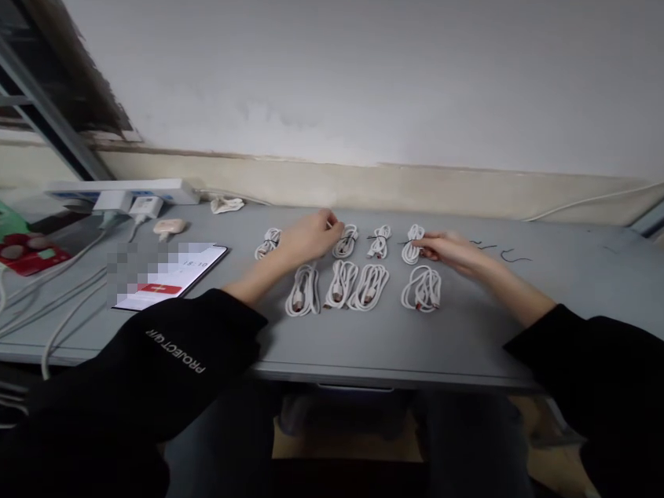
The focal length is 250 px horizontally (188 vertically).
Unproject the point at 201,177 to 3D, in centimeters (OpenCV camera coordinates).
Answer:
(-26.5, -19.4, 51.6)

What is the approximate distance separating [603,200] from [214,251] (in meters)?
0.750

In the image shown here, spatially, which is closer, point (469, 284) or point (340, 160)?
point (469, 284)

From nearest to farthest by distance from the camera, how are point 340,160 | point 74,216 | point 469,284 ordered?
point 469,284 → point 340,160 → point 74,216

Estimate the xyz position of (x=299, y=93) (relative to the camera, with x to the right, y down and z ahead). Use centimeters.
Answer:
(-5.2, -33.4, 38.9)

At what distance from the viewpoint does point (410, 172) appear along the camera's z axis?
0.462 metres

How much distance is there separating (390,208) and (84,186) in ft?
1.963

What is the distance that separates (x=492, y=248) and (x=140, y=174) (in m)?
0.709

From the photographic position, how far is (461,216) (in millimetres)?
543

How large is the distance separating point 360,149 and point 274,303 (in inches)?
14.72

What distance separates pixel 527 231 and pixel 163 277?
655 millimetres

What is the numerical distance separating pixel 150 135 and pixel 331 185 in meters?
0.346

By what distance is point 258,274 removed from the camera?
0.265 metres

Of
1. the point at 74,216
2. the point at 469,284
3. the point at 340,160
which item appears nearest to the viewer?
the point at 469,284

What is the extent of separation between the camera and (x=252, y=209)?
1.732ft

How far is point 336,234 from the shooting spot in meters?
0.329

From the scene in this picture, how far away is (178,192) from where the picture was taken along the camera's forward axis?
19.40 inches

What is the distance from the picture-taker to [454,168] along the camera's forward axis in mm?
446

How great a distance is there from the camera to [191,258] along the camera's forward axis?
37.3 cm

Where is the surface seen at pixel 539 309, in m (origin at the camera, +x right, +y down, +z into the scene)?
(0.217, 0.083, 0.249)

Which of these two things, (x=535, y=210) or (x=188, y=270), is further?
(x=535, y=210)

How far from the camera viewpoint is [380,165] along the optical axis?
1.504 ft

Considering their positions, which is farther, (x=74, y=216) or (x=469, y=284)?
(x=74, y=216)
